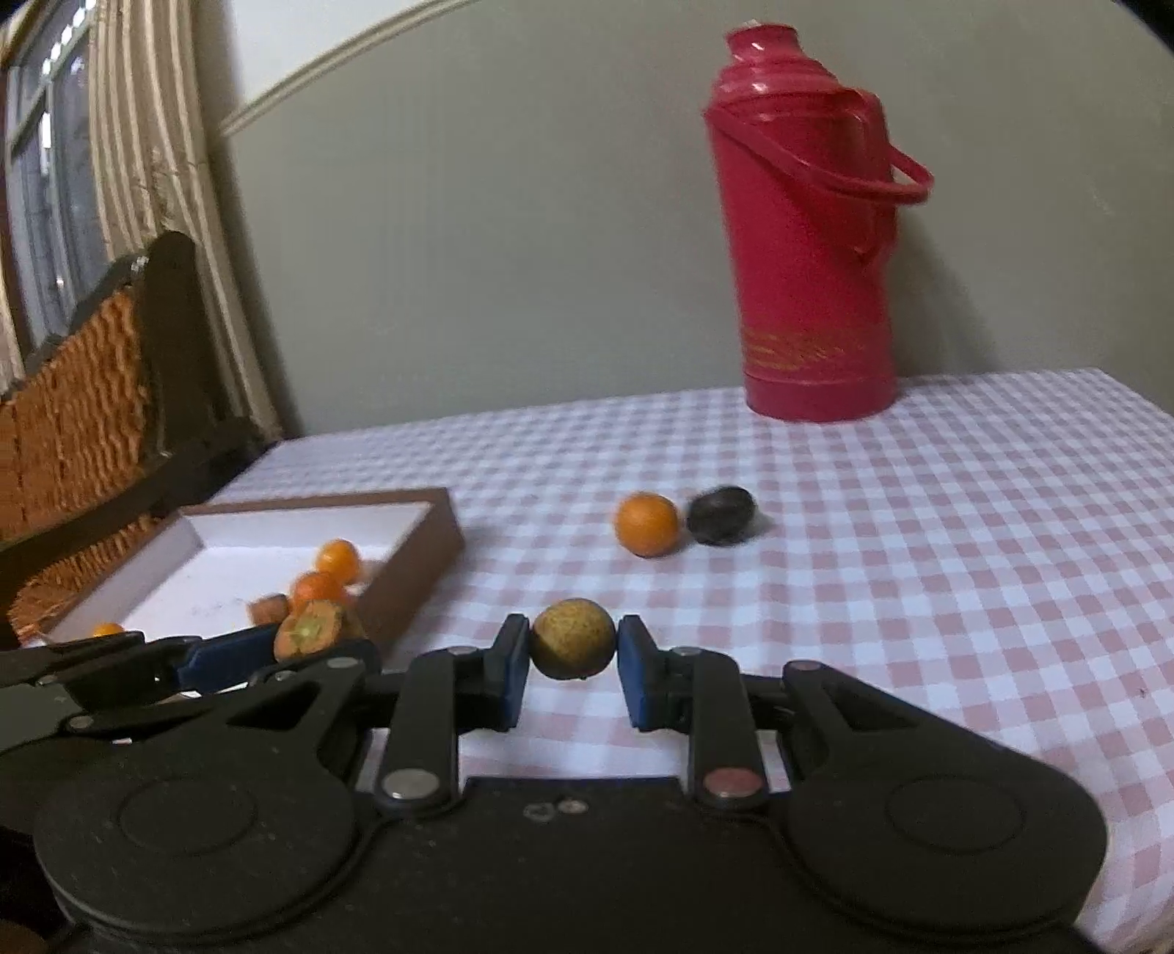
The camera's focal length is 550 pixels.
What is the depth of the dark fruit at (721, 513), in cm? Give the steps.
True size ≈ 3.2 cm
Opposite edges: (721, 487), (721, 545)
Apparent size = 545 − 487 = 58 px
Distance from the camera = focal length × true size ÷ apparent size = 550 × 3.2 ÷ 58 = 30.3 cm
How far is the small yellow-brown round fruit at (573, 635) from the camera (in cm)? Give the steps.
True size ≈ 2.1 cm
Opposite edges: (573, 599), (573, 678)
Apparent size = 678 − 599 = 79 px
Distance from the camera = focal length × true size ÷ apparent size = 550 × 2.1 ÷ 79 = 14.6 cm
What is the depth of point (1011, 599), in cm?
20.4
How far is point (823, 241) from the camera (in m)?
0.37
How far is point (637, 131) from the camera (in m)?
0.48
